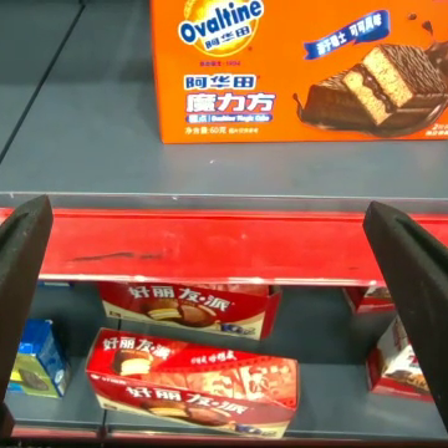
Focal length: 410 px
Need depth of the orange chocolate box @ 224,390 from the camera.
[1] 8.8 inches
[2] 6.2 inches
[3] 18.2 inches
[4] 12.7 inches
3
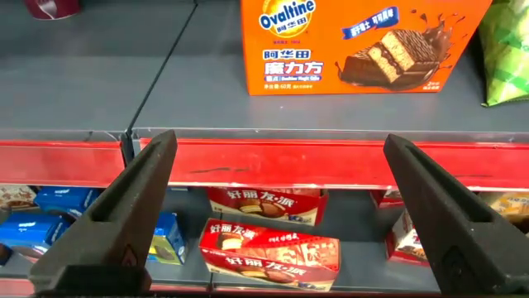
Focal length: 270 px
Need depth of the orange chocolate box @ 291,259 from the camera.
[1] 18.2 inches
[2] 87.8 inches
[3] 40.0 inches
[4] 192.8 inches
1
